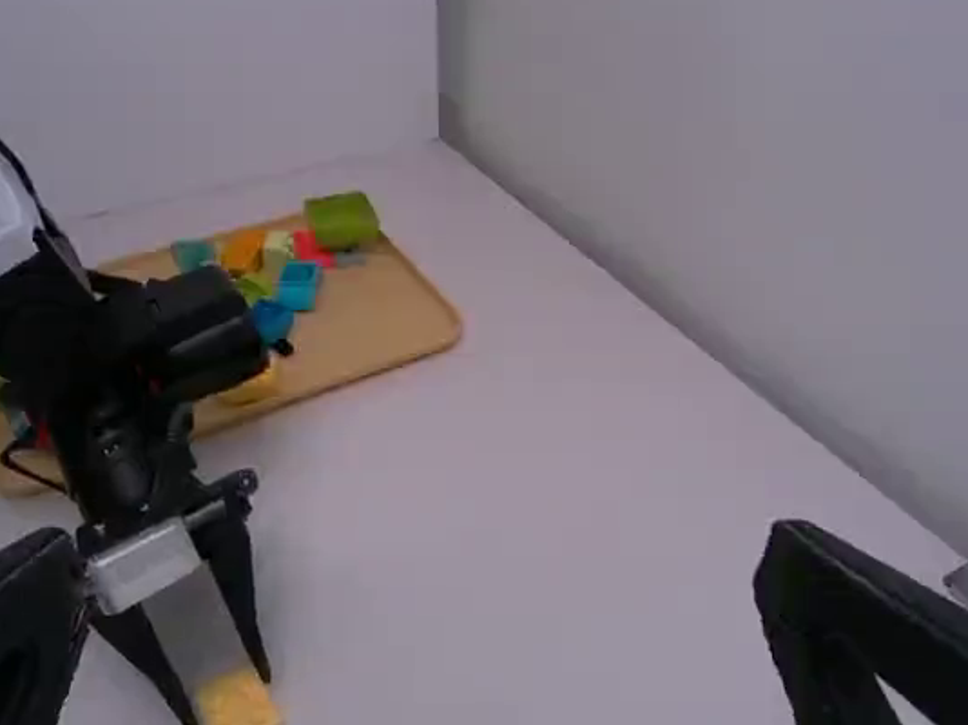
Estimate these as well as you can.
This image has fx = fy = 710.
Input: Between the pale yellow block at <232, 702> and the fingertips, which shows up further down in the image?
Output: the pale yellow block at <232, 702>
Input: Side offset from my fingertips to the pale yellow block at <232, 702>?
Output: 10cm left
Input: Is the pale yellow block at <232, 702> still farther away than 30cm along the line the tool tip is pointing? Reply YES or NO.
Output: NO
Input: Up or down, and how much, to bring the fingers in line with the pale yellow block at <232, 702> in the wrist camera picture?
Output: 27cm down
